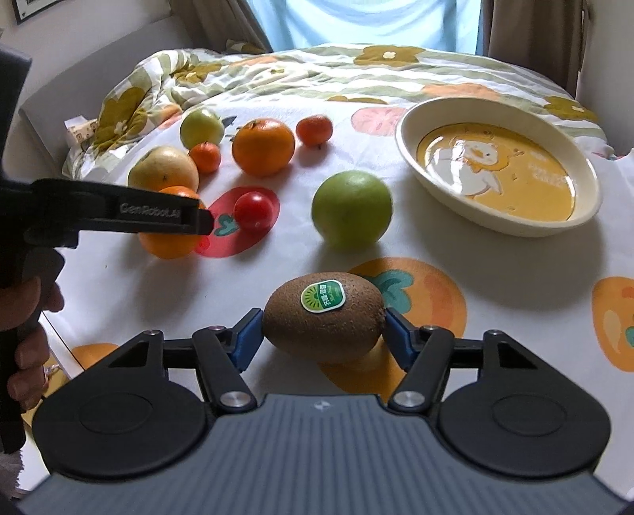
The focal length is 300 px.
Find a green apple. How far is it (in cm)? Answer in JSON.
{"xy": [352, 209], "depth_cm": 17.6}
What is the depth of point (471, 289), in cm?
17.1
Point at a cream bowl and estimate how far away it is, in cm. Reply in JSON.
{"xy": [408, 131], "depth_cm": 25.0}
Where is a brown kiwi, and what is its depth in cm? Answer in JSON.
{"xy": [323, 317], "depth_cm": 11.8}
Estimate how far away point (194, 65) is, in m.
1.19
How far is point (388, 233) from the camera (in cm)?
21.2
